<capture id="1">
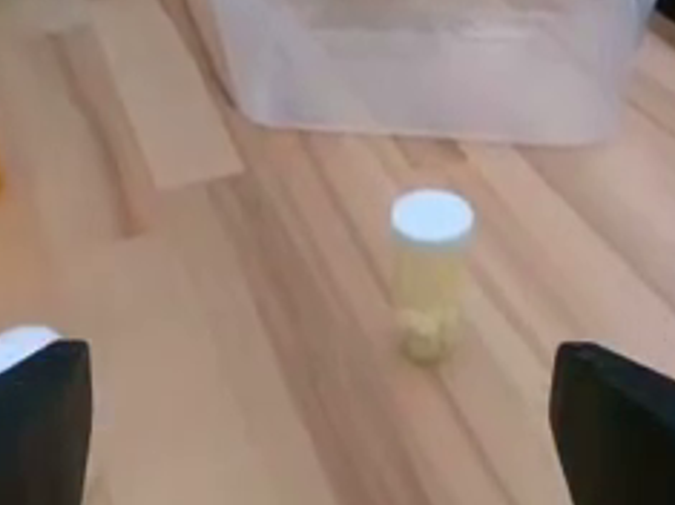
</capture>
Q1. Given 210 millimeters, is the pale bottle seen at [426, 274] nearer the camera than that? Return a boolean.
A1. false

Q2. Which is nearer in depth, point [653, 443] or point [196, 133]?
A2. point [653, 443]

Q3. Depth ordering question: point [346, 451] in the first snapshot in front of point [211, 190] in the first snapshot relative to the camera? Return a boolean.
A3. true

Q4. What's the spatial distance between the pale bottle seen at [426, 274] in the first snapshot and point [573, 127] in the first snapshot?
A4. 151 millimeters

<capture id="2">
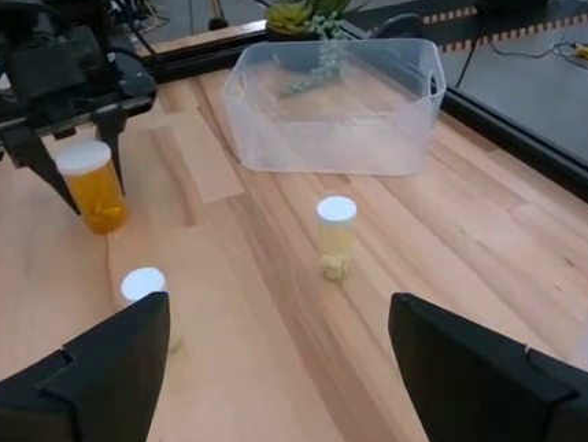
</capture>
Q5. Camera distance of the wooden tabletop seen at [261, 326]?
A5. 305 millimeters

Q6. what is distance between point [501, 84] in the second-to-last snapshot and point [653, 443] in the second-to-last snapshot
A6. 339 millimeters

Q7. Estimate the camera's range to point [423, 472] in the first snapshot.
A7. 305 millimeters

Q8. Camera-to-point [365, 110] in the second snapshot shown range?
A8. 536 millimeters

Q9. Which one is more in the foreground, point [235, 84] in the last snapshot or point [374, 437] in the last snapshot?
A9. point [374, 437] in the last snapshot

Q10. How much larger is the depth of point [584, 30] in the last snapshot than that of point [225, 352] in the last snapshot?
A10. 2564 millimeters

